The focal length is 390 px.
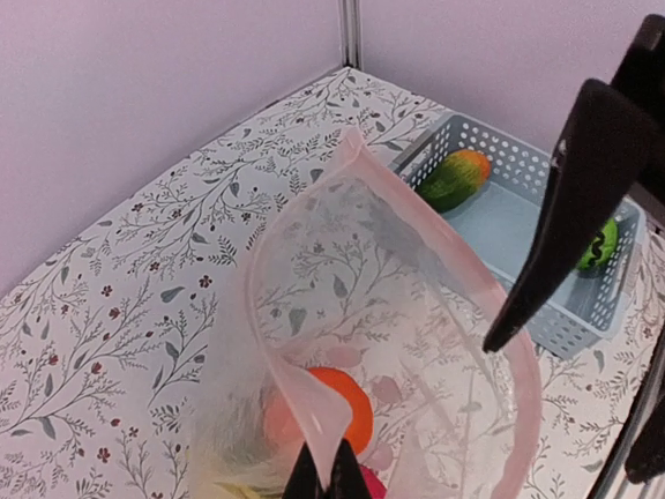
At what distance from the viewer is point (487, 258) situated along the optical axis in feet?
1.475

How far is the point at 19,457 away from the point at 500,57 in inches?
35.03

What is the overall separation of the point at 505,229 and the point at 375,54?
480mm

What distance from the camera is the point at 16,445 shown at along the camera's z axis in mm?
327

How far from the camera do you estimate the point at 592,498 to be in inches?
10.90

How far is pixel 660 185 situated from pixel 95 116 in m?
0.588

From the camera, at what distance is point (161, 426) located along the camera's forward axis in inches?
13.85

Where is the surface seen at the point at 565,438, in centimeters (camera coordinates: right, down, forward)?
(23.4, 18.7, 31.6)

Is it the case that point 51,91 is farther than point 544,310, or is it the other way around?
point 51,91

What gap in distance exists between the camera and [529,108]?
0.575 meters

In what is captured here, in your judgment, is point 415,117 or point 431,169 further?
point 415,117

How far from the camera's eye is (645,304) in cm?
39.3

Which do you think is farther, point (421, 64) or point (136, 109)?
point (421, 64)

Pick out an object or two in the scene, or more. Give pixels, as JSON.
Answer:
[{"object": "zipper", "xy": [301, 411]}]

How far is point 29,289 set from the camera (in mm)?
464

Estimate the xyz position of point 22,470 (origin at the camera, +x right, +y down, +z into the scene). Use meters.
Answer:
(-0.361, 0.258, 0.309)

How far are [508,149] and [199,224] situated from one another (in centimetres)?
42.3

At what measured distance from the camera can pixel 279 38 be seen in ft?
2.053
